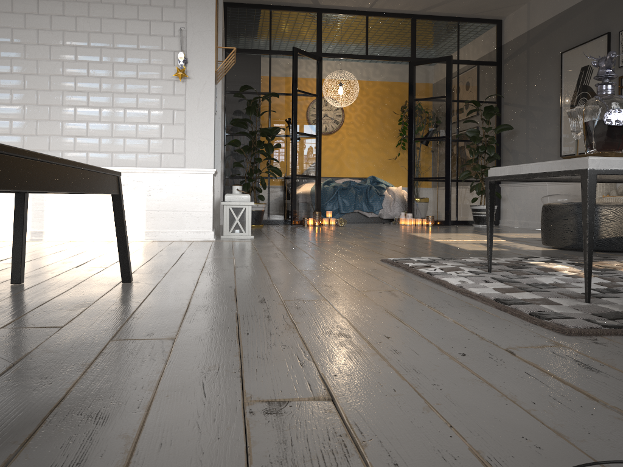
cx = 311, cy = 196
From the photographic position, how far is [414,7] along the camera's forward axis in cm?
739

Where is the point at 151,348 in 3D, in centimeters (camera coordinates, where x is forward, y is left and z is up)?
(127, 38, -36)

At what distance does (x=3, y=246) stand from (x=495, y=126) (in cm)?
646

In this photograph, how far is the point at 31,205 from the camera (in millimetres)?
4268

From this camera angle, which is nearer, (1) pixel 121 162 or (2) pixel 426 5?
(1) pixel 121 162

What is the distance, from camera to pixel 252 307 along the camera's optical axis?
1.75 m

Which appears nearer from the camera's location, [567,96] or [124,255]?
[124,255]

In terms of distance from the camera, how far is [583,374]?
1109 mm

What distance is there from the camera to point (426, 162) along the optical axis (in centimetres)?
749

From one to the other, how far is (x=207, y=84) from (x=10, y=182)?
11.5ft

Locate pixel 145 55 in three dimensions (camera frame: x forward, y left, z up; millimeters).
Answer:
(4377, 1353, 1148)

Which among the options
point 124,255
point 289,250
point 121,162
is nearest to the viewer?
point 124,255

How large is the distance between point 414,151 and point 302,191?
1.74m

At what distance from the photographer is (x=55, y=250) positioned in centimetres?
350

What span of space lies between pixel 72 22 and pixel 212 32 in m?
1.10

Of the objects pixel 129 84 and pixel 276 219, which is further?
pixel 276 219

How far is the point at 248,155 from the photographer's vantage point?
7.30 m

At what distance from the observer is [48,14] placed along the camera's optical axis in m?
4.27

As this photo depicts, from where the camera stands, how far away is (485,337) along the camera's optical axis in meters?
1.41

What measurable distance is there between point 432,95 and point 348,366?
6732 millimetres

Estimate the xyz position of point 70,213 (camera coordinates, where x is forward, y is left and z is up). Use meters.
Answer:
(4.31, 1.93, -0.14)

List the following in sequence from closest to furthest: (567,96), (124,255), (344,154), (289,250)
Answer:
(124,255) → (289,250) → (567,96) → (344,154)

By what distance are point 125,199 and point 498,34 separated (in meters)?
5.97
